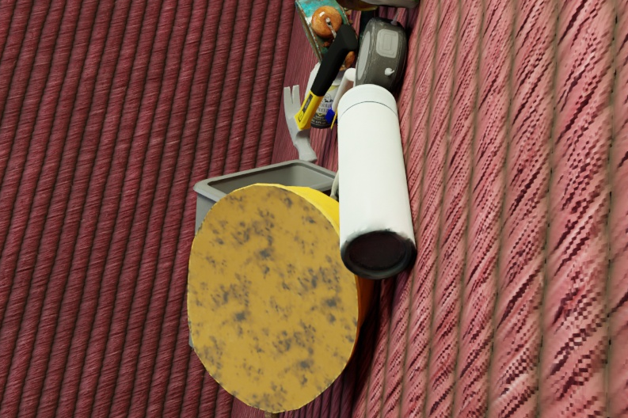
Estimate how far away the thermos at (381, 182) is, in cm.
71.0
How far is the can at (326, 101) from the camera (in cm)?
122.5
